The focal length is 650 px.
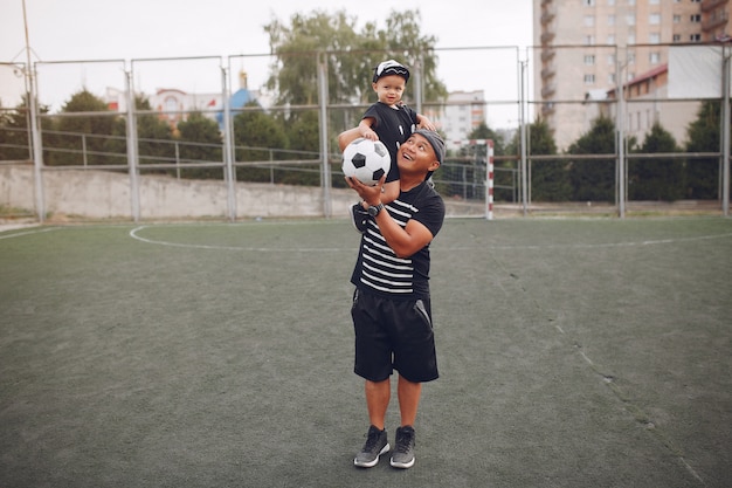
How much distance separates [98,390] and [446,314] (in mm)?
3459

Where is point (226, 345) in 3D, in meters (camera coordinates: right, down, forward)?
(-1.25, 0.91, 5.80)

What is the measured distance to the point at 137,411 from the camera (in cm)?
431

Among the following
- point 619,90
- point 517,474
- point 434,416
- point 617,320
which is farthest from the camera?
point 619,90

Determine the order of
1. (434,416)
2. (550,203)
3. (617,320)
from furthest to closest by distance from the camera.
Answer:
(550,203) > (617,320) > (434,416)

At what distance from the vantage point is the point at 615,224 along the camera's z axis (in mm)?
15828

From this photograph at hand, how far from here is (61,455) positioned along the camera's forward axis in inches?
143

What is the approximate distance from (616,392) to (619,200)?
16970 mm

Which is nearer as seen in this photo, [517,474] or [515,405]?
[517,474]

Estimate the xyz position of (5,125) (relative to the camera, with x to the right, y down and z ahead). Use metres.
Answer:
(-11.50, -3.77, 20.69)

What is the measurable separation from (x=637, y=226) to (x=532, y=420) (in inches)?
485

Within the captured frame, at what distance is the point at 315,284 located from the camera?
8320 mm

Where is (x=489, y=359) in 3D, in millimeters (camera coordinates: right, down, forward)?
(1005, 943, 5285)

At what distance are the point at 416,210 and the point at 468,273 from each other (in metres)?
5.66

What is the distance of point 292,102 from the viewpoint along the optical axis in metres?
37.3

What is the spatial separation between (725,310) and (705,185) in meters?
21.1

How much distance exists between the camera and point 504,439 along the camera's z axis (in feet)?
12.4

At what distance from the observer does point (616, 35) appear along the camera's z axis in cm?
7794

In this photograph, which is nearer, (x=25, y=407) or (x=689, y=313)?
(x=25, y=407)

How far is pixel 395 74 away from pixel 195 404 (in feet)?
8.40

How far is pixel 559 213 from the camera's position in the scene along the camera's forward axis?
1988 cm

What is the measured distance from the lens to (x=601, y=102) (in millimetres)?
19203
